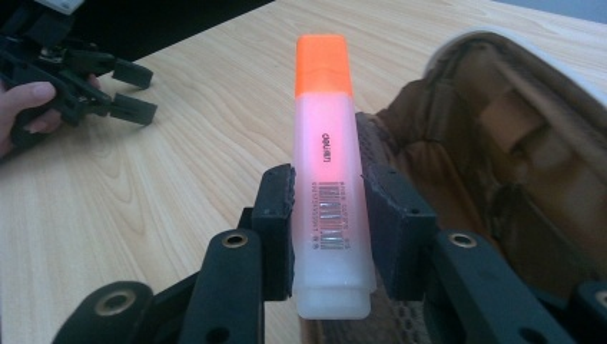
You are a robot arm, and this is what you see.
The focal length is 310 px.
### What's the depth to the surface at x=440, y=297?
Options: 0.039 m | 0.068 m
0.068 m

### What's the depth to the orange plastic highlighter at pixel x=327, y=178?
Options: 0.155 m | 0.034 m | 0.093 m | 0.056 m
0.093 m

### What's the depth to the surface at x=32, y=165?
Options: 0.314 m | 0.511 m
0.314 m

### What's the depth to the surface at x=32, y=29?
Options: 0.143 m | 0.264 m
0.264 m

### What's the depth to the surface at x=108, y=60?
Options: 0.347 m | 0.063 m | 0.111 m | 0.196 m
0.347 m

